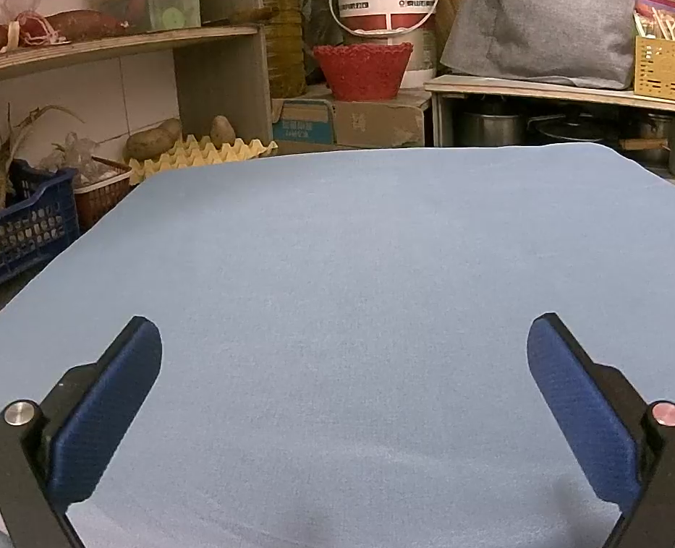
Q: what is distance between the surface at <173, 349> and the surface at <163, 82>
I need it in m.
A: Approx. 0.907 m.
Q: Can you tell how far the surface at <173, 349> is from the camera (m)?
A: Approx. 0.281 m.
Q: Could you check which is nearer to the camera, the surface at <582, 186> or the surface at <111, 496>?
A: The surface at <111, 496>.
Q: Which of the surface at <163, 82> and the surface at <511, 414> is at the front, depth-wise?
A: The surface at <511, 414>.
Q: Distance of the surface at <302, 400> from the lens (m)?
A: Approx. 0.240 m.
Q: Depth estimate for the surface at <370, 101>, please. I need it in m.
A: Approx. 0.885 m.
